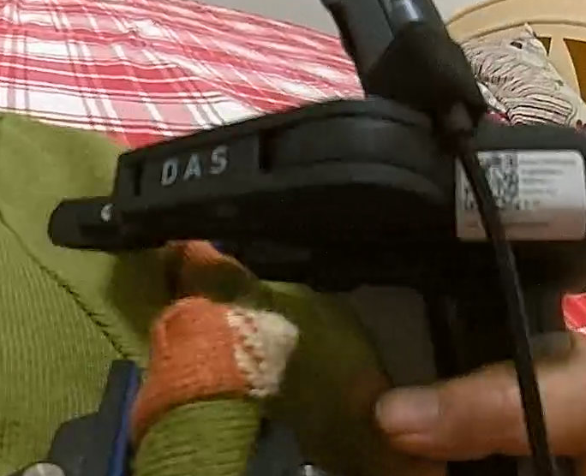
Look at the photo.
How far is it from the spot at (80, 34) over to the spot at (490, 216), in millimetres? 603 mm
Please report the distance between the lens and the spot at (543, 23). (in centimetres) 152.2 cm
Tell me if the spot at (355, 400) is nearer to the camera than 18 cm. Yes
